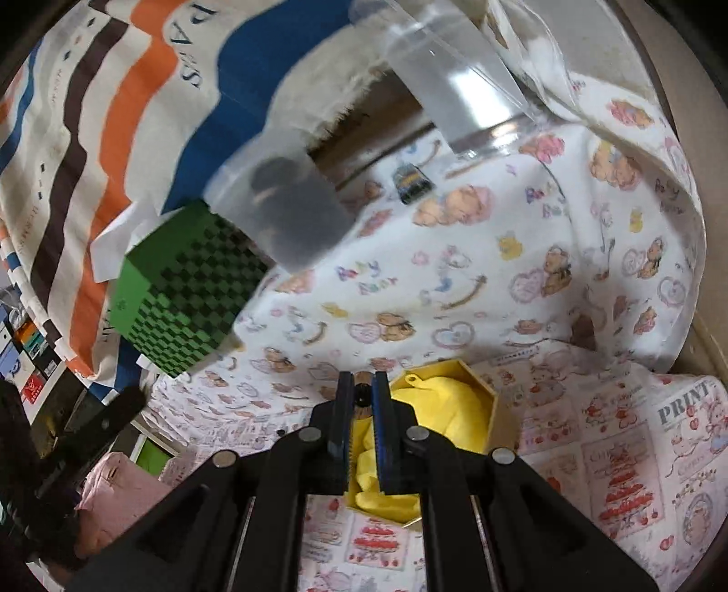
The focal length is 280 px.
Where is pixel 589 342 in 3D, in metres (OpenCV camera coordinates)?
(0.185, 0.028, 0.170)

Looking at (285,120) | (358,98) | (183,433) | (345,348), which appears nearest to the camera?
(358,98)

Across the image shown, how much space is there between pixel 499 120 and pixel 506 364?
18.8 centimetres

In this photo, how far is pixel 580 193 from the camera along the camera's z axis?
10.8 cm

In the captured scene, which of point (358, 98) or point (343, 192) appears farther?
point (343, 192)

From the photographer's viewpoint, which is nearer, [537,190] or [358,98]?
[537,190]

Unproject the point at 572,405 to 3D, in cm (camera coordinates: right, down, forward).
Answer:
(14.6, 6.8, 14.3)

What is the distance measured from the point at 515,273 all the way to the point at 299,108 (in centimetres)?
19.5

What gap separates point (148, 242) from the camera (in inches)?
8.18

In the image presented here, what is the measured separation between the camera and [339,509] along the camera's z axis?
0.627 feet

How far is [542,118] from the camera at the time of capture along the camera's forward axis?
12.0cm

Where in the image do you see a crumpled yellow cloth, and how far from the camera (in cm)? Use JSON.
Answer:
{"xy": [436, 405], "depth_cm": 19.5}

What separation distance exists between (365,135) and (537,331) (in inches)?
9.71

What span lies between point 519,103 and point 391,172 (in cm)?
13.5

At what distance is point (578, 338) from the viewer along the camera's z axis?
18.0 centimetres

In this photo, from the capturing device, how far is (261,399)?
34.1 cm

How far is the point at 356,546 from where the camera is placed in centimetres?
15.5

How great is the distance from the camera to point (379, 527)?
0.159m

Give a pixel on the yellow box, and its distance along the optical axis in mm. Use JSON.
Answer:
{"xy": [486, 400], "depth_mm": 158}
